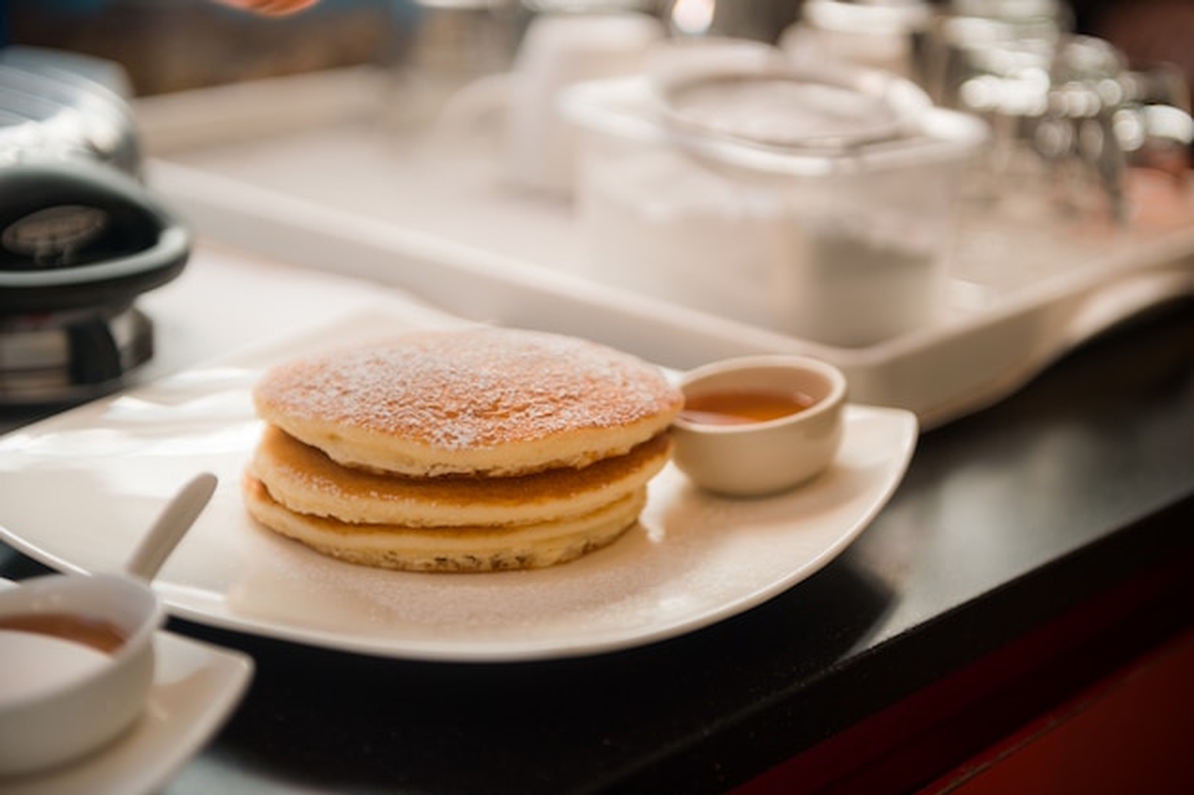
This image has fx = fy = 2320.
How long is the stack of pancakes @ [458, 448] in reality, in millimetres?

132 mm end to end.

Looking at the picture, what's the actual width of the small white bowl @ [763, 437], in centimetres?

About 6.3 cm.

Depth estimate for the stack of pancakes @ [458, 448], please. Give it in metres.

Roughly 0.727 m from the viewpoint.

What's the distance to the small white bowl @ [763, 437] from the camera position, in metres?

0.793 m from the camera.

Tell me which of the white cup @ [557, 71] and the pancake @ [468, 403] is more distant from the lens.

I'd go with the white cup.

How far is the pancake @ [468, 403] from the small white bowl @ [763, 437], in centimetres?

Close to 10.8 cm.

